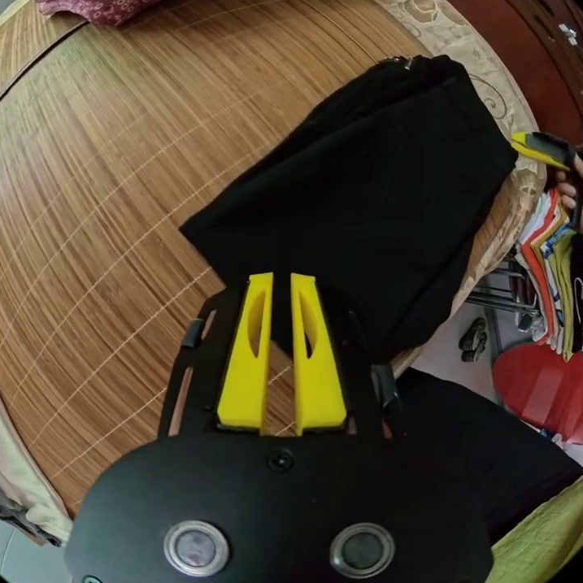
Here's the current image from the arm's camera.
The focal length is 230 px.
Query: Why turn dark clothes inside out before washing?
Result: It helps reduce fading and wear on the outer side of the fabric.
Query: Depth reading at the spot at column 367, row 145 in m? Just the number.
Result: 0.212
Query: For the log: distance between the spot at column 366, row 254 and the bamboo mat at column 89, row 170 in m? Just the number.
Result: 0.303
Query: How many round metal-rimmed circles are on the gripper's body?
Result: Two
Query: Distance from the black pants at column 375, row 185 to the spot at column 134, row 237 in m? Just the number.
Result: 0.250
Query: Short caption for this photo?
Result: Gripper reaching toward dark folded clothing
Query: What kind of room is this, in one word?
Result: Bedroom
